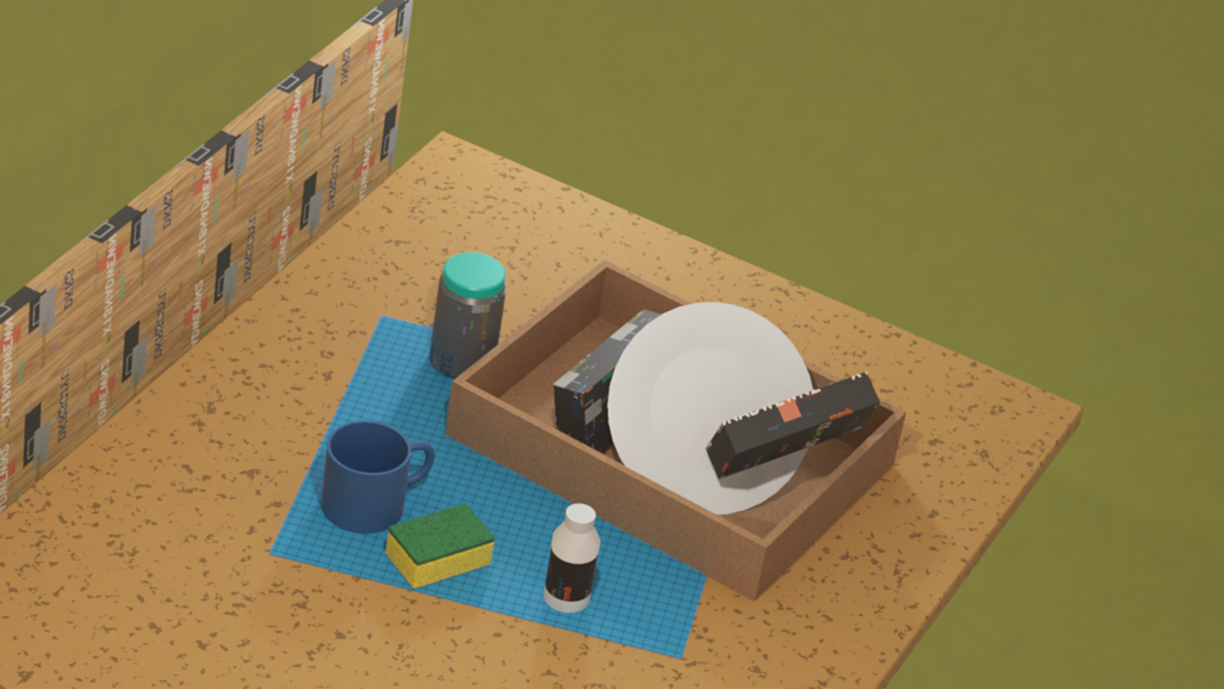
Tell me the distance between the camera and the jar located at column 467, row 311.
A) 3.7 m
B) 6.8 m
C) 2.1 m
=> A
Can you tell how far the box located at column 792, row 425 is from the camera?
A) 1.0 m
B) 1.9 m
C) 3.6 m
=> C
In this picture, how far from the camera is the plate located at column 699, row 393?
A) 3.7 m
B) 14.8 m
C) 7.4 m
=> A
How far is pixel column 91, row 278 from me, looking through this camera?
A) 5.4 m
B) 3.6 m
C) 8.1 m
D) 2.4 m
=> B
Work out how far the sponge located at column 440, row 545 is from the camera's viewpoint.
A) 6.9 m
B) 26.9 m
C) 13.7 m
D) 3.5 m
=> D
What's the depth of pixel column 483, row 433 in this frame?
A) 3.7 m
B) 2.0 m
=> A
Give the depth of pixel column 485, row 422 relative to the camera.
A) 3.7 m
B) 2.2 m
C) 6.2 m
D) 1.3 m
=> A
